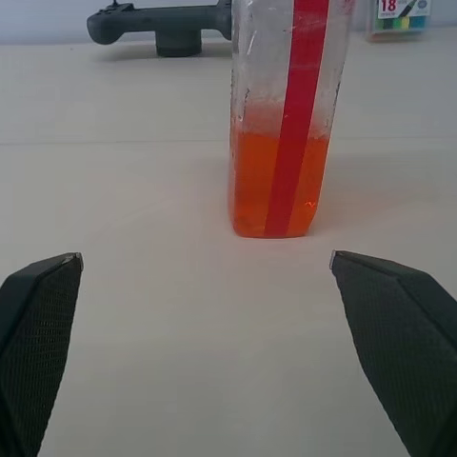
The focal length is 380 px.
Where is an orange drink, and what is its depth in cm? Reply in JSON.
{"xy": [252, 181], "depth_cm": 17.7}
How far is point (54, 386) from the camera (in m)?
0.078
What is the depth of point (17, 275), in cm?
7.7
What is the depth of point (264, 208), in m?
0.186
